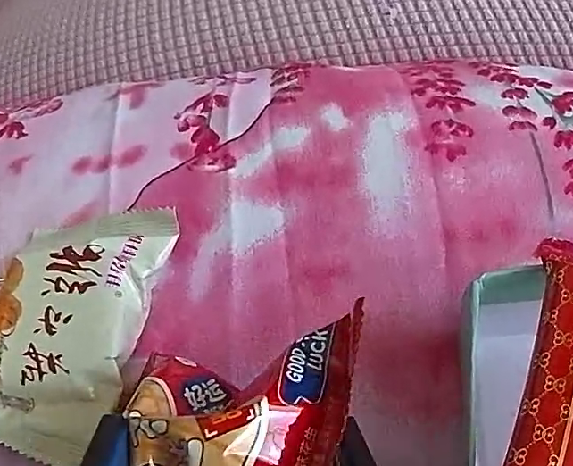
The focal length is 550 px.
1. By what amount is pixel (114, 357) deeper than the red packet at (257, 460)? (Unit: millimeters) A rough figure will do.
52
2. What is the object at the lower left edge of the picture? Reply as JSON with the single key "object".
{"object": "cream-coloured snack packet"}
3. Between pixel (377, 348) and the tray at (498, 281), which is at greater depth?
pixel (377, 348)
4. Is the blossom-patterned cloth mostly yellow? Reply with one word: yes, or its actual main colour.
Pink
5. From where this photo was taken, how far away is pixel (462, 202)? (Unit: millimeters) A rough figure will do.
179
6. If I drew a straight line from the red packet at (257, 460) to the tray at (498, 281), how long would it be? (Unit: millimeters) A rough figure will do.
75
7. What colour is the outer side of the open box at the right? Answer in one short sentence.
The outer side of the box is light green.
